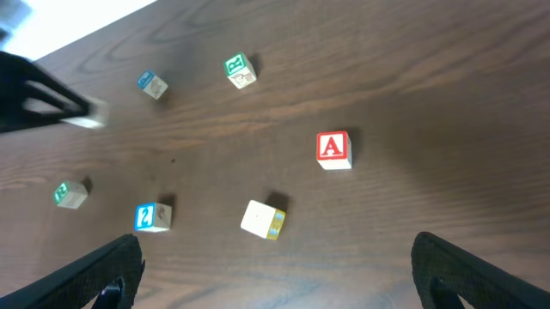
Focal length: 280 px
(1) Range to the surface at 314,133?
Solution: 12.5 inches
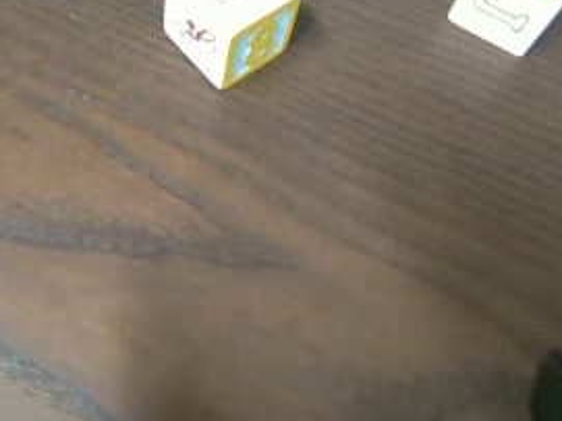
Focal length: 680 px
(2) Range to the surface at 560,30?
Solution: 10.0 inches
